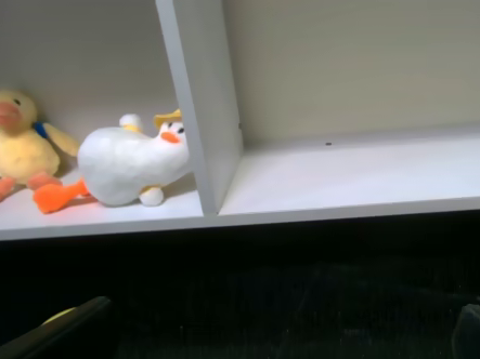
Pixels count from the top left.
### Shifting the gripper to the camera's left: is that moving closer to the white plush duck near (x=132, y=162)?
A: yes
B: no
A

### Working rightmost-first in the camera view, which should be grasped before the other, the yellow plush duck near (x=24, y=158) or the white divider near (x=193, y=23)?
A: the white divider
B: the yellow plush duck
A

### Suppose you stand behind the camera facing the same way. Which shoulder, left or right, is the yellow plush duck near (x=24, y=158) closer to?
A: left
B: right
A

